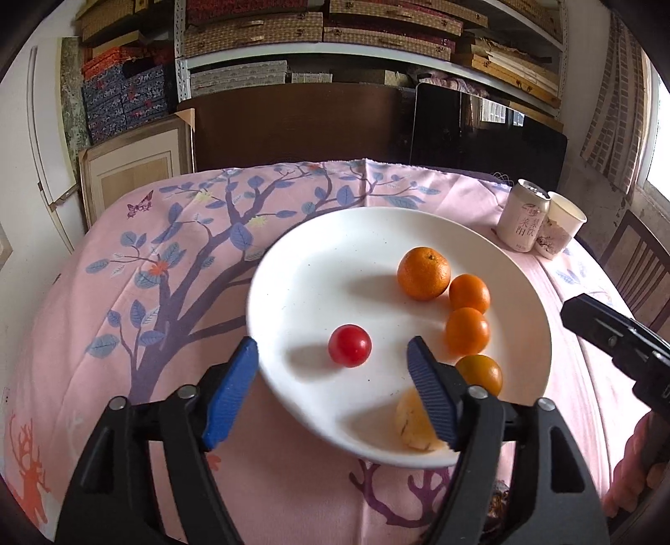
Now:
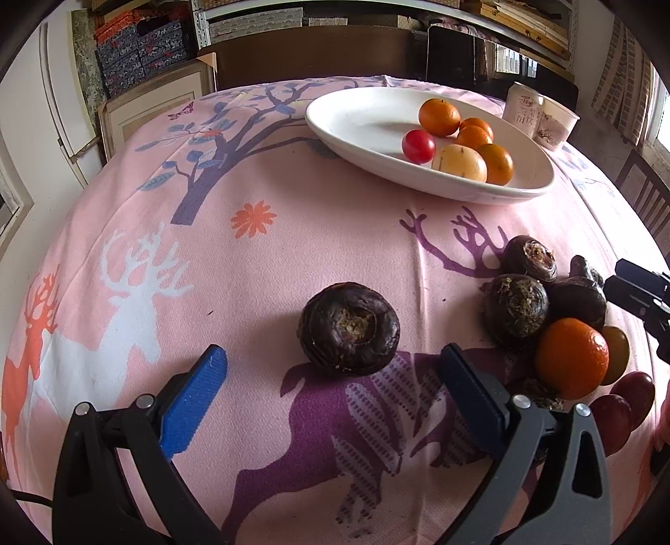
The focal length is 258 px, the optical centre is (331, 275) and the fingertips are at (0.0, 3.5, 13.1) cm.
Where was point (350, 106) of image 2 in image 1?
[314, 248]
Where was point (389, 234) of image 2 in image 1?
[335, 492]
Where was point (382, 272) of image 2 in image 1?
[324, 532]
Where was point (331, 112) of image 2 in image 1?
[286, 273]
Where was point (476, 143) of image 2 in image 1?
[465, 345]
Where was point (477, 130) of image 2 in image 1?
[470, 314]
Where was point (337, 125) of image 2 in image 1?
[294, 299]
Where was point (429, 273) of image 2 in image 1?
[370, 532]
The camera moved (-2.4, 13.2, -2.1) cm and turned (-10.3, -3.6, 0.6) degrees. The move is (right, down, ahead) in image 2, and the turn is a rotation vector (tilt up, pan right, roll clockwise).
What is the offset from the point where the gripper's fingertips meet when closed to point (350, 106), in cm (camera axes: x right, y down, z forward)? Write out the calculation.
Match in image 1: (314, 248)
Lens distortion: too large to triangulate
Estimated depth: about 25.2 cm
Right of the camera: about 2.1 cm
Down from the camera: about -19.5 cm
Offset = (right, down, depth) - fingertips = (2.1, -19.5, 25.2) - (0.0, 3.5, 13.1) = (2.1, -23.0, 12.1) cm
Between the fingers? no
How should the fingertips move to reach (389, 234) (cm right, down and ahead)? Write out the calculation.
Match in image 1: (335, 492)
Lens distortion: too large to triangulate
Estimated depth: about 15.3 cm
Right of the camera = (x - centre x) * depth / focal length = (389 - 331) * 15.3 / 258 = 3.4 cm
Down from the camera = (y - centre y) * depth / focal length = (234 - 275) * 15.3 / 258 = -2.4 cm
Offset = (right, down, depth) - fingertips = (3.4, -2.4, 15.3) - (0.0, 3.5, 13.1) = (3.4, -5.9, 2.2) cm
Between the fingers? no
